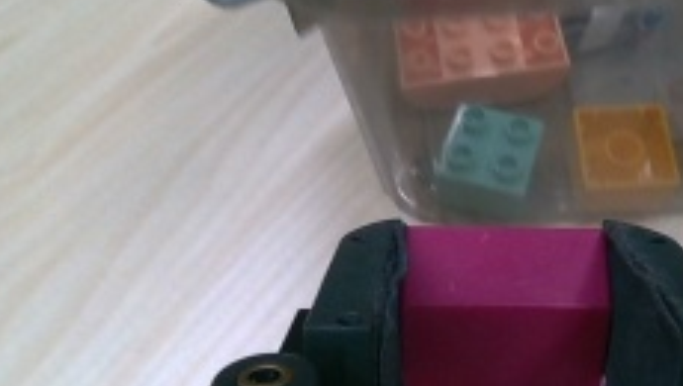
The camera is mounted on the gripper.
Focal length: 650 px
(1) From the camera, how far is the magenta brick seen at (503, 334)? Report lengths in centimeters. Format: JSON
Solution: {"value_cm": 9.0}
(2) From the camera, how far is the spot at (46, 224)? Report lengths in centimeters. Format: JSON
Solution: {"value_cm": 26.8}
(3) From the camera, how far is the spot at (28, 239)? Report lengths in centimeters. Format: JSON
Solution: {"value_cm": 26.6}
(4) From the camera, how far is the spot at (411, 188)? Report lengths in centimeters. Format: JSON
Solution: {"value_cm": 21.5}
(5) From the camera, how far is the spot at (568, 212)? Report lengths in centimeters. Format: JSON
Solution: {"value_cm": 22.1}
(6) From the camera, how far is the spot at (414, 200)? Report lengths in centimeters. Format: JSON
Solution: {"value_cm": 22.1}
